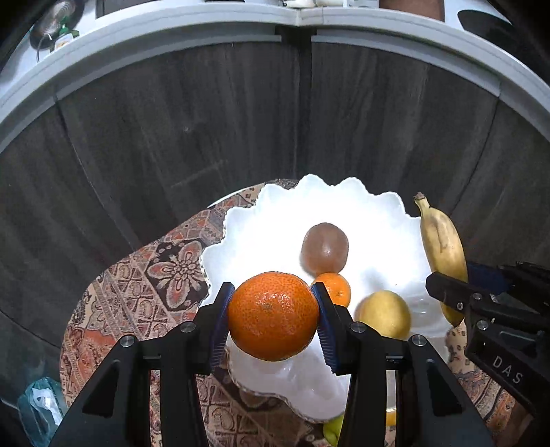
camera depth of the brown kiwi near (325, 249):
0.223m
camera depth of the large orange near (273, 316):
0.084m
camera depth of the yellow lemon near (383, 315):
0.163m
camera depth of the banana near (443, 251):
0.108m
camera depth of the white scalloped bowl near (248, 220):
0.253m
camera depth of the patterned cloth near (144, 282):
0.253m
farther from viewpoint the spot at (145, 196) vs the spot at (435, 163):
the spot at (145, 196)
